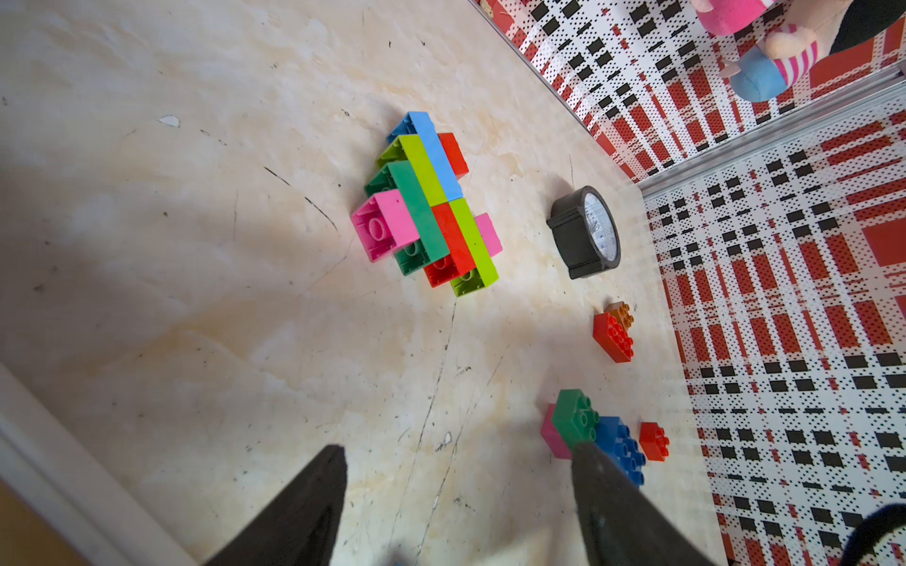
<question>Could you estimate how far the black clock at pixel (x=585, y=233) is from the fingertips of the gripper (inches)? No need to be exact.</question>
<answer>13 inches</answer>
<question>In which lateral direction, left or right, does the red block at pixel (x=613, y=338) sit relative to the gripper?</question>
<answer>right</answer>
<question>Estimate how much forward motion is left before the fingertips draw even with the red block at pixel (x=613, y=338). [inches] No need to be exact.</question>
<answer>10 inches</answer>
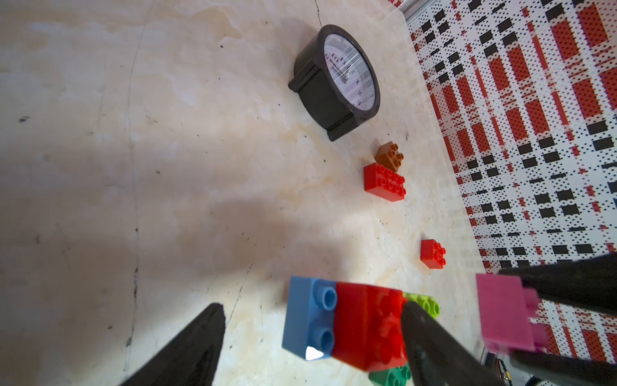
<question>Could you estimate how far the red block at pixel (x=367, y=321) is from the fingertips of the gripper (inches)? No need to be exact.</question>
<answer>1 inch</answer>
